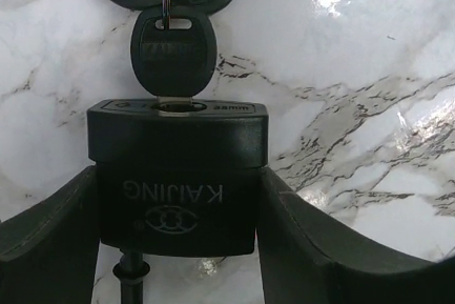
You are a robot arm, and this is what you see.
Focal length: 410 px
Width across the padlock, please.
~2.1 inches
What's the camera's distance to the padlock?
~4.9 inches
